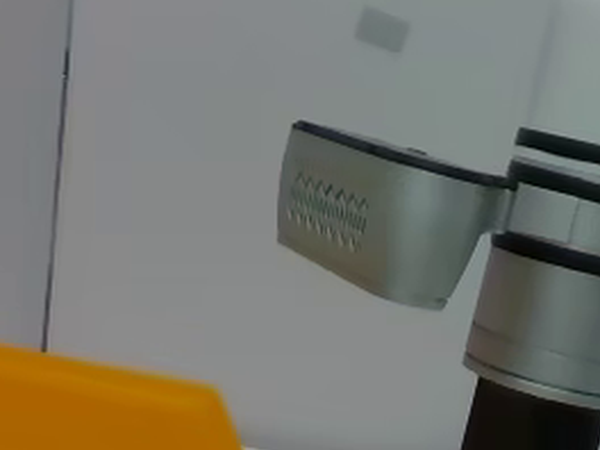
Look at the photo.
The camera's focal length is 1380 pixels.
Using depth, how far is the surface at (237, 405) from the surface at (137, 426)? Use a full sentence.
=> A straight line from the surface at (237, 405) to the surface at (137, 426) would be 31.0 cm long.
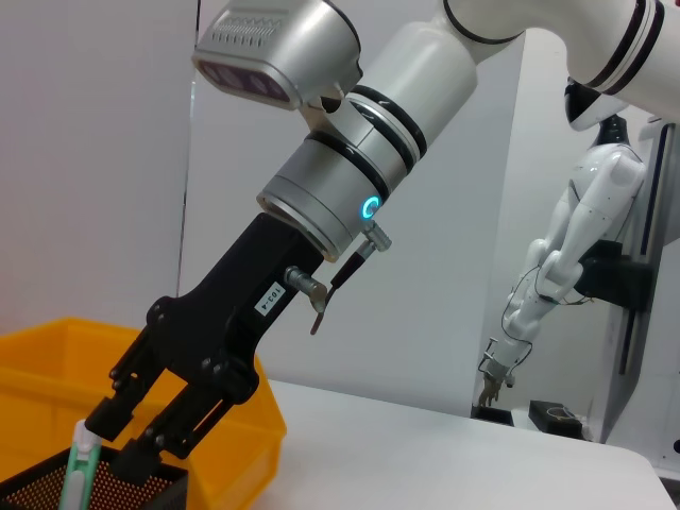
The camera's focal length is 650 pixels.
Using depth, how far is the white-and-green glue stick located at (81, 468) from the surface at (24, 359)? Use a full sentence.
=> A straight line from the white-and-green glue stick located at (81, 468) to the surface at (24, 359) would be 21.3 cm long.
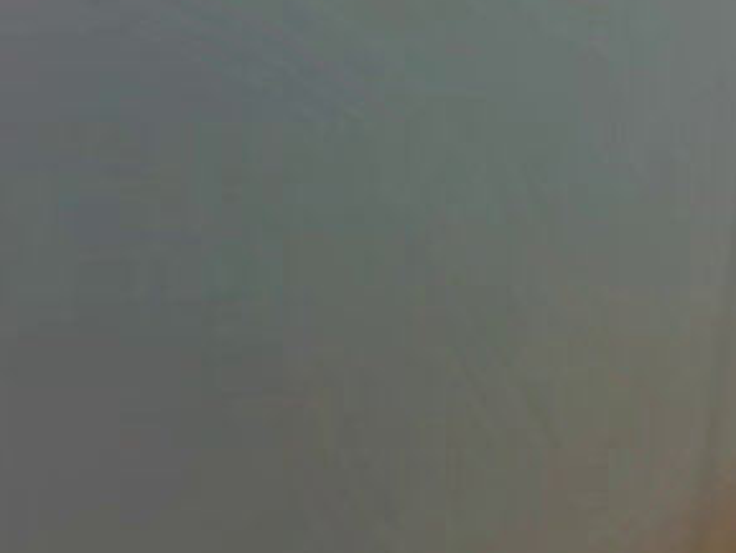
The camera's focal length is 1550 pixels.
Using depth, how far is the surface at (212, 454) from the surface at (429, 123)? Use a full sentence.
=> A straight line from the surface at (212, 454) to the surface at (429, 123) would be 9.7 cm long.
